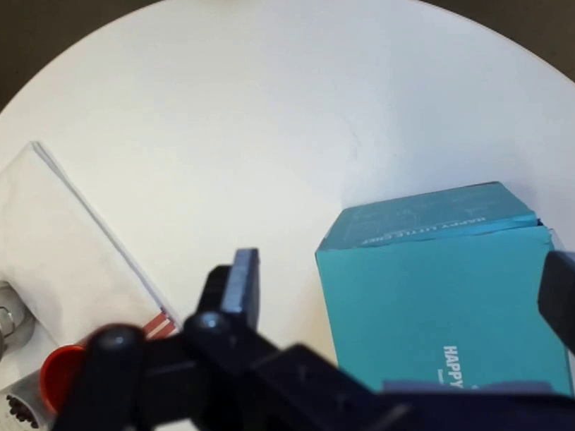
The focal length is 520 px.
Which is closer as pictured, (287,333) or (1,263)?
(287,333)

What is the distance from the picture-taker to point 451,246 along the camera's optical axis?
1.116 feet

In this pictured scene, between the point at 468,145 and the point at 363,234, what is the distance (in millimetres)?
172

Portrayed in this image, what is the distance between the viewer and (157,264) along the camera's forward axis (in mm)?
591

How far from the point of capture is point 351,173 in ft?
1.727

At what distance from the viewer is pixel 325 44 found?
51.0 cm

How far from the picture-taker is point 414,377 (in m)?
0.366

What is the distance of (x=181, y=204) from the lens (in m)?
0.574

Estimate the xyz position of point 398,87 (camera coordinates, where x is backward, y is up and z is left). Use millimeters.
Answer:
(-500, 125, -109)

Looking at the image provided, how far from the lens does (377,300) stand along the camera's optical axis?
1.192ft

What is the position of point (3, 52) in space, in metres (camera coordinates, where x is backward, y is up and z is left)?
(-1.487, 0.464, 0.804)

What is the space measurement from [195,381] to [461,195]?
0.395m

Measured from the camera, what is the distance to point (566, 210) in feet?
1.592

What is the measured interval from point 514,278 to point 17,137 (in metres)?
0.552

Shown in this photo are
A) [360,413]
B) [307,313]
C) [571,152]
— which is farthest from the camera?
[307,313]

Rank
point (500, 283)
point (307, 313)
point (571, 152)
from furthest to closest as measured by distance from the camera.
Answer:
point (307, 313) > point (571, 152) > point (500, 283)

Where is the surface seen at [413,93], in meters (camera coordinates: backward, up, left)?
(-0.498, 0.119, -0.122)

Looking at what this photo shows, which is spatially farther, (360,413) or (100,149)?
(100,149)

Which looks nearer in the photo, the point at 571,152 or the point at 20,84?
the point at 571,152

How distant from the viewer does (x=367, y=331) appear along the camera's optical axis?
37.0cm

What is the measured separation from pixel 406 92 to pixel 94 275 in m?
0.402

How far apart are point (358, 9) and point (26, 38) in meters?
1.288

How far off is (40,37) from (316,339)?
4.272 feet
